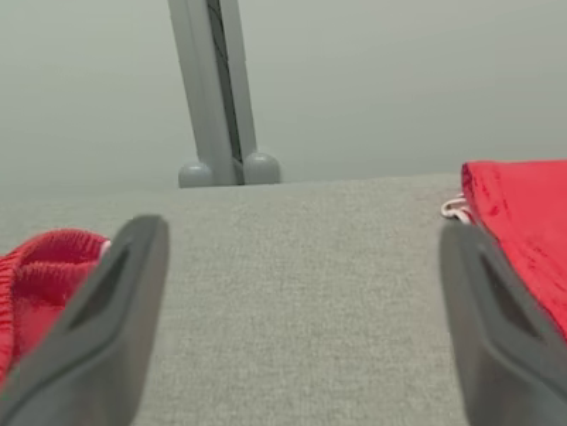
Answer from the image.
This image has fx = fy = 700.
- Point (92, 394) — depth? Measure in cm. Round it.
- 8 centimetres
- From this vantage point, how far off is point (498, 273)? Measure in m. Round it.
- 0.09 metres
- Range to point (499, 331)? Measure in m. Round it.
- 0.08 metres
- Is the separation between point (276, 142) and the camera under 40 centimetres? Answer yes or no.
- no
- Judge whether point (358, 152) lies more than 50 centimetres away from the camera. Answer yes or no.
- yes
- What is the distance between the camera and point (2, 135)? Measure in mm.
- 754 millimetres
